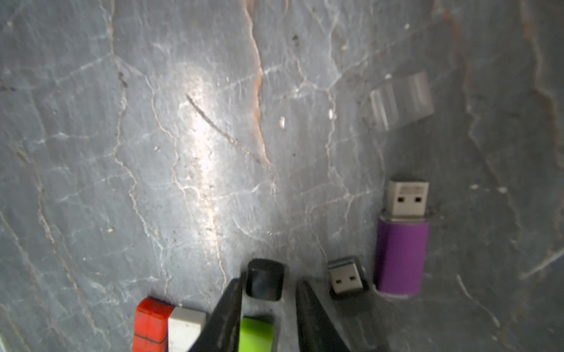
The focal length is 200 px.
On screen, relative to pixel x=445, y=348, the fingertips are higher.
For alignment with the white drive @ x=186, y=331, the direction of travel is left.
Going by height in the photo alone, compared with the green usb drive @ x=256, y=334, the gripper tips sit higher.
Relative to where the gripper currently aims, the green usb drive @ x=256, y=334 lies 0.008 meters to the left and 0.019 meters down.
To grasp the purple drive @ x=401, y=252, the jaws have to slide right.
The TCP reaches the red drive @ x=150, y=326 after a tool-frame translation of 0.063 meters to the left, 0.023 meters down and 0.004 meters back.
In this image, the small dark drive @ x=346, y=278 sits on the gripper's right.
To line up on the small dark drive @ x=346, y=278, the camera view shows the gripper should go up.
